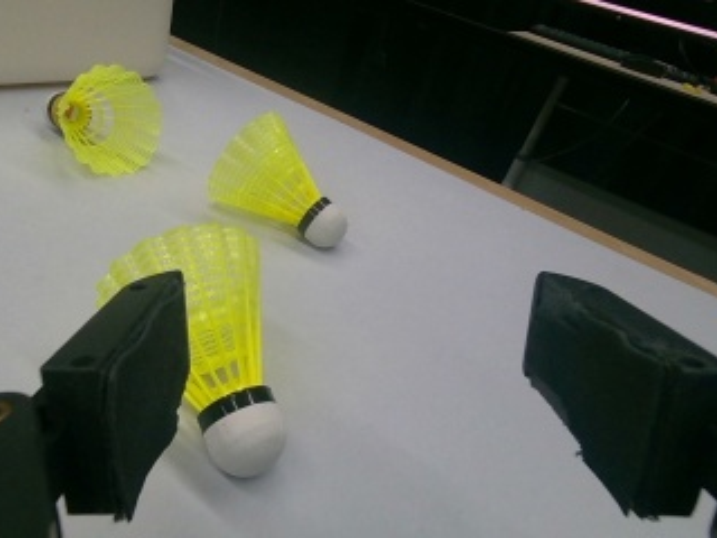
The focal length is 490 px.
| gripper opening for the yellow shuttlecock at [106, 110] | 6.1 cm |
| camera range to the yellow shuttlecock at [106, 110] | 29.5 cm |
